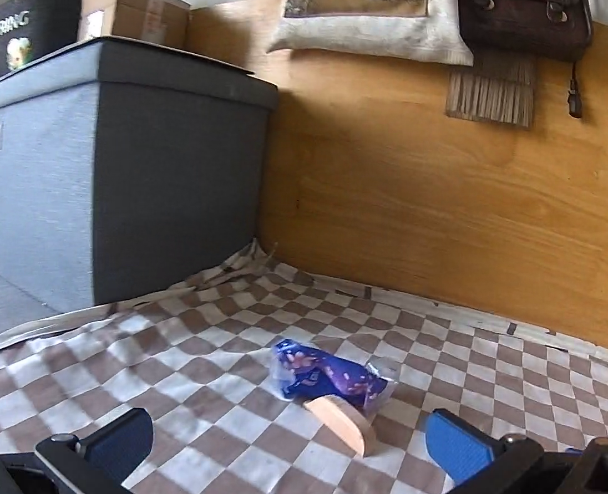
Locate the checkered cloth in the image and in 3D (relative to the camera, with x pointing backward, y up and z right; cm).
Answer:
(484, 354), at (-53.0, -14.3, 25.6)

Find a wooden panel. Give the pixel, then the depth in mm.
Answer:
[484, 189], 583 mm

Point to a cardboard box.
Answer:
[135, 16]

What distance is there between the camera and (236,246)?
0.71m

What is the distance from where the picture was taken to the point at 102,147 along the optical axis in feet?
1.42

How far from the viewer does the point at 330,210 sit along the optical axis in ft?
2.31

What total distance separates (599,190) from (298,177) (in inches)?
19.63

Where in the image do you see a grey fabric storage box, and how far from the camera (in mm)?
[106, 178], 449 mm

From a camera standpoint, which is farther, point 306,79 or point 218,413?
point 306,79

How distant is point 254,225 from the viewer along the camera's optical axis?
745 millimetres

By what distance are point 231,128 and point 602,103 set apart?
57.4 centimetres

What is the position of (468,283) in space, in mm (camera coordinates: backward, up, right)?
(-614, -50, 259)

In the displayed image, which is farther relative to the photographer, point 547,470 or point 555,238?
point 555,238

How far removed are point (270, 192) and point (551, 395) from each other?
22.28 inches

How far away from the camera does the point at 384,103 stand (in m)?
0.63

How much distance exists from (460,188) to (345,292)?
0.26 m

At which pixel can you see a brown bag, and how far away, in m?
[523, 5], 0.434 m

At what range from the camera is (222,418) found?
33.6 cm

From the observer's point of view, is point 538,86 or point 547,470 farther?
point 538,86

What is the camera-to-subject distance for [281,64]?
70.7 cm

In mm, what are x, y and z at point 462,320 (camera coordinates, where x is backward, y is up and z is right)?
(-608, -108, 250)

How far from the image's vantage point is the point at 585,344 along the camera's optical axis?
1.717ft
